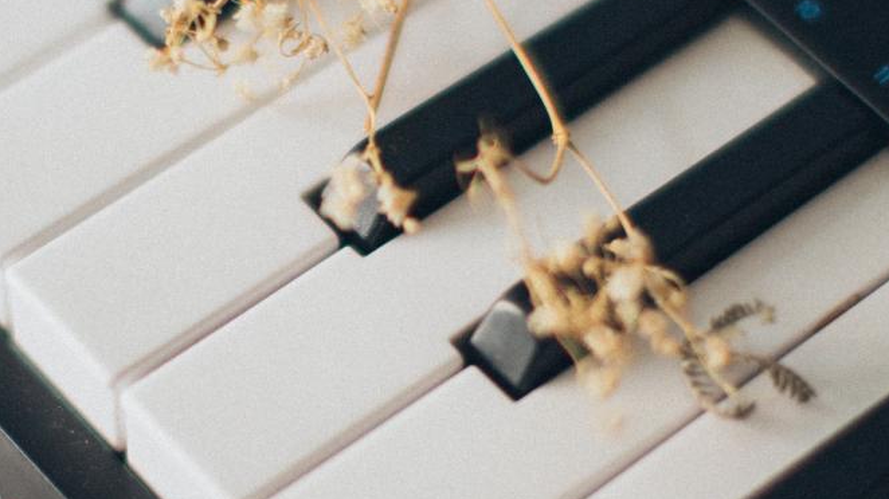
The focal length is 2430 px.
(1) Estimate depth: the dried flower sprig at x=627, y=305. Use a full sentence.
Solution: Measured from the camera, the dried flower sprig at x=627, y=305 is 25.1 centimetres away.
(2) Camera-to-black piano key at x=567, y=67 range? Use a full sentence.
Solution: The distance between the lens and the black piano key at x=567, y=67 is 27.9 centimetres.
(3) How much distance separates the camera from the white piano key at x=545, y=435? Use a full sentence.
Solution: The estimated depth of the white piano key at x=545, y=435 from the camera is 25.7 centimetres.
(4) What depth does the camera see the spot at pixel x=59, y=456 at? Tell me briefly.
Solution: The depth of the spot at pixel x=59, y=456 is 28.1 centimetres.
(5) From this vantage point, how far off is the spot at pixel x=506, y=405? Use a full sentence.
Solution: The camera sees the spot at pixel x=506, y=405 at a depth of 25.9 centimetres.
